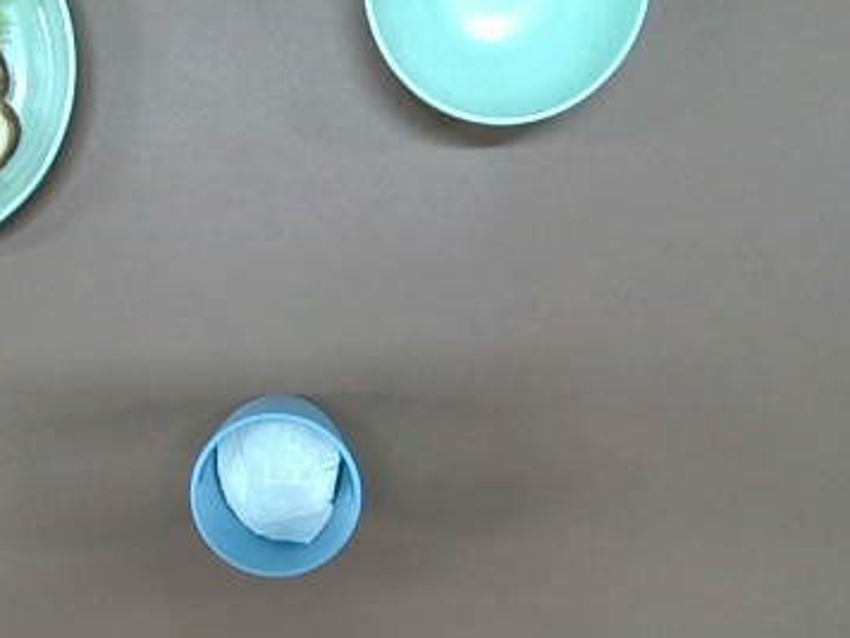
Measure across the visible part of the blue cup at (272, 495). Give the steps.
Actual span: about 8.5 cm
Opposite edges: (216, 553), (337, 431)
Span in the image = sqrt((337 - 216)^2 + (553 - 431)^2) = 172 px
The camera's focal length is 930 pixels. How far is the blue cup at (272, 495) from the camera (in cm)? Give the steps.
Depth = focal length * actual span / span in the image = 930 * 8.5 / 172 = 46.0 cm
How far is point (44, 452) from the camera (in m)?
0.530
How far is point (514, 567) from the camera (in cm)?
54.2
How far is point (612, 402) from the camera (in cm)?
52.3
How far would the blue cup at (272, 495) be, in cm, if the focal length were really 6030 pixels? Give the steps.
Depth = focal length * actual span / span in the image = 6030 * 8.5 / 172 = 298.0 cm
